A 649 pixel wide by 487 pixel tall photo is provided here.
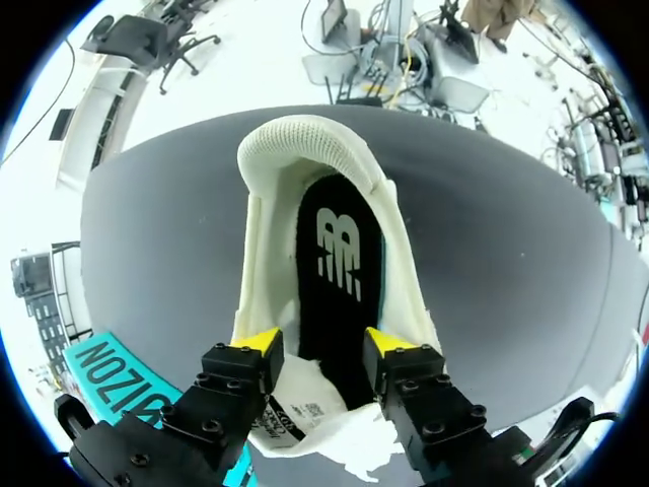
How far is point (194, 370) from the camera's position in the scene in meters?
0.22

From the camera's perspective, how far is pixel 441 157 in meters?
0.15

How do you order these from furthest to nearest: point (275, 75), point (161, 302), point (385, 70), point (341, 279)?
point (275, 75) → point (385, 70) → point (161, 302) → point (341, 279)

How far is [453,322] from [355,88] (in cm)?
96.3

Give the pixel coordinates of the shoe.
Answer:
(266, 255)

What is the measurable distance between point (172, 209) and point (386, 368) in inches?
10.19

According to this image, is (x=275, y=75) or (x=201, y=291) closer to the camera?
(x=201, y=291)

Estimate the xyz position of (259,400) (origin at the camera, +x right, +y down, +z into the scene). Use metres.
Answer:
(-0.027, 0.062, 0.069)

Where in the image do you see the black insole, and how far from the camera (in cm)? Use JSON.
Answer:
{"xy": [340, 285], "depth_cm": 13.7}

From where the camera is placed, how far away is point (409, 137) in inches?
6.24

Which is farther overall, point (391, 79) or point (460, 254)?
point (391, 79)

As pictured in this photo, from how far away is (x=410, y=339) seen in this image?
3.68 inches

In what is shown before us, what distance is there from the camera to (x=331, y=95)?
75.3cm

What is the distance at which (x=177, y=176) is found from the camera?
0.654 feet

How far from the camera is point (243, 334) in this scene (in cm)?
9.6

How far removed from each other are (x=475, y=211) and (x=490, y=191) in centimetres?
2.9

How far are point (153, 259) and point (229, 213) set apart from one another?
143 mm

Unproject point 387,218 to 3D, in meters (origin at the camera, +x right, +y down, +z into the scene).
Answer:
(0.027, -0.013, 0.088)

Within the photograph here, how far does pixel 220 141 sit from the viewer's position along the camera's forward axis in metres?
0.19

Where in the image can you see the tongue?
(305, 401)
